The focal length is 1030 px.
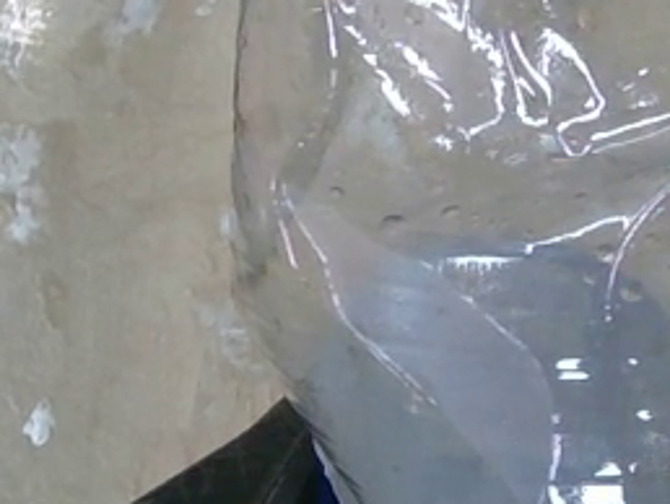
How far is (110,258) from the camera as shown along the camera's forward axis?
0.892 feet

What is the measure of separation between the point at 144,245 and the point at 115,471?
5.7 centimetres

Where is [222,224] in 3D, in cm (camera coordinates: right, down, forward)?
(-2.9, -0.7, 27.6)

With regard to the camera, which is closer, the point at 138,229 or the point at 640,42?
the point at 640,42

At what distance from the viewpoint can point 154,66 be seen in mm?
278

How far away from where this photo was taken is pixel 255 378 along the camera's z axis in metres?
0.274

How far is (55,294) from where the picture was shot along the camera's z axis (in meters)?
0.269

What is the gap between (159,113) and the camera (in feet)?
0.908

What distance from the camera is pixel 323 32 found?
0.075 metres

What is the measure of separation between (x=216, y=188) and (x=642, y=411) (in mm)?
211

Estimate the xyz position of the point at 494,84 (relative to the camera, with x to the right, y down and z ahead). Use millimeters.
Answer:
(12, -12, 73)

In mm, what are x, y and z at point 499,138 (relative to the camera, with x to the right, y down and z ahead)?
(12, -8, 73)

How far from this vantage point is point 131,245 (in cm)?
27.3

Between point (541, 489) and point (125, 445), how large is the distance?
20.5cm

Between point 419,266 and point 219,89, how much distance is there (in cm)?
21.3

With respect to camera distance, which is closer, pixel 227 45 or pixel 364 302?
pixel 364 302

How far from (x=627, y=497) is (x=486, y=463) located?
0.038ft

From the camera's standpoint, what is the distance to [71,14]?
0.906 ft

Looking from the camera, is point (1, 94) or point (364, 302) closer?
point (364, 302)

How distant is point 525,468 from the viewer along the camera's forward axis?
0.250 feet
